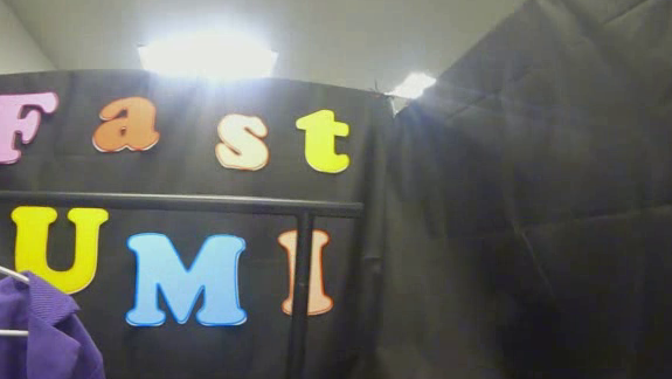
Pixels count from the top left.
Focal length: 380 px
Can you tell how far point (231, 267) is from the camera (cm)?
I'd say 108.4 centimeters.
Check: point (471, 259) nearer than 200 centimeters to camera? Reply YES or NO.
YES
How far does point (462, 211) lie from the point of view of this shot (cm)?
Looks like 94.8 centimeters.
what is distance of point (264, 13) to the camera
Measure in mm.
It's about 2825 millimeters away.
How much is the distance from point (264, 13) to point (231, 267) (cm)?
Straight line: 263.4 centimeters.
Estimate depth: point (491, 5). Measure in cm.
About 262.9 centimeters from the camera.
